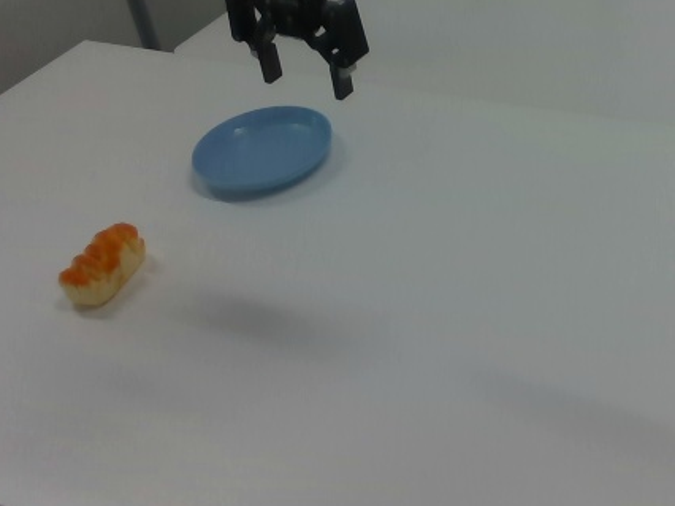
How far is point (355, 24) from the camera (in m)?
0.89
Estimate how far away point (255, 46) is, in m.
0.95
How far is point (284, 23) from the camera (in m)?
0.91
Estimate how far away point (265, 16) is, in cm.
91.1
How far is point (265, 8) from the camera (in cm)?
90.7
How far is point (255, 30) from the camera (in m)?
0.93
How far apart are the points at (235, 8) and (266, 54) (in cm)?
5.6
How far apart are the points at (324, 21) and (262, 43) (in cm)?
7.4
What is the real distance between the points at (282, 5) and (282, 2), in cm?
0.3
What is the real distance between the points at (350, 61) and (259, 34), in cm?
10.7
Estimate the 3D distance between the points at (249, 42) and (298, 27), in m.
0.08
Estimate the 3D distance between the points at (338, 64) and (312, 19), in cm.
4.7
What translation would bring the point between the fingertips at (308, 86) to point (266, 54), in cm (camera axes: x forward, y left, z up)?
0.2, 4.2, 3.2
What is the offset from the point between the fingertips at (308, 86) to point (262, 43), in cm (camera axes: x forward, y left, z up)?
-1.4, 4.3, 4.1
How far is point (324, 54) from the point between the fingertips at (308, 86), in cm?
6.6
